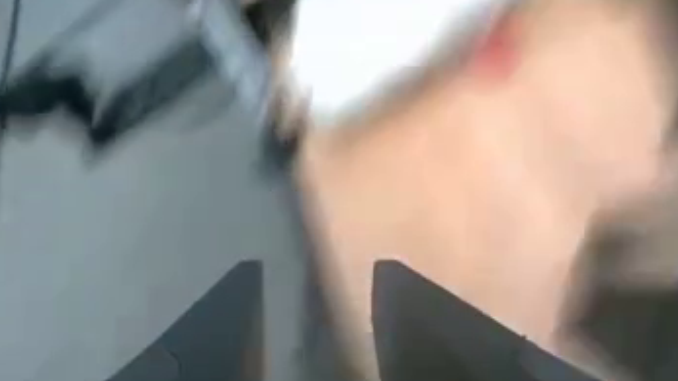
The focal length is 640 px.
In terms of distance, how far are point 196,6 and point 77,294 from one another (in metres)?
1.66

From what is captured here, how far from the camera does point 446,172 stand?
0.56 m

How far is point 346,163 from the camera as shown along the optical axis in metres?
0.62

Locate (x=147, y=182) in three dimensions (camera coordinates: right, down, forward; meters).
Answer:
(-0.666, -0.027, 2.133)

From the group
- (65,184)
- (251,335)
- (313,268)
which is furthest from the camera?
(65,184)

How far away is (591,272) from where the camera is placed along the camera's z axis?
18.09 inches

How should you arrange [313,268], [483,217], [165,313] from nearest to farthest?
[483,217]
[313,268]
[165,313]

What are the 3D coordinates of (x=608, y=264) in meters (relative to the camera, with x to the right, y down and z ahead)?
(0.182, 0.050, 0.456)

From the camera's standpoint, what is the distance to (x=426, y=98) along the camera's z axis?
60.2cm

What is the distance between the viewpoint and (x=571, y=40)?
0.55m

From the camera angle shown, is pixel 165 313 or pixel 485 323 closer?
pixel 485 323

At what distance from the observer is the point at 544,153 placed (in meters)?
0.52

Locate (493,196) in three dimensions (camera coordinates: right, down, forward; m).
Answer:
(0.121, 0.004, 0.523)

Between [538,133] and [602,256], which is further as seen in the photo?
[538,133]

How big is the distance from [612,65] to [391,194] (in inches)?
8.03

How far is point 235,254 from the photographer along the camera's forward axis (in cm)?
178.0

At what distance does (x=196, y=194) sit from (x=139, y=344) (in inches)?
19.23

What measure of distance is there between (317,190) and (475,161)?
0.16m

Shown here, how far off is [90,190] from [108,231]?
0.25 metres

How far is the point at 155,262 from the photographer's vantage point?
1936 millimetres

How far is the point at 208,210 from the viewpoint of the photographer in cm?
191.5

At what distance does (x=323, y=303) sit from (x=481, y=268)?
0.463 ft

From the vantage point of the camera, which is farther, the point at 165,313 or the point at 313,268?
the point at 165,313
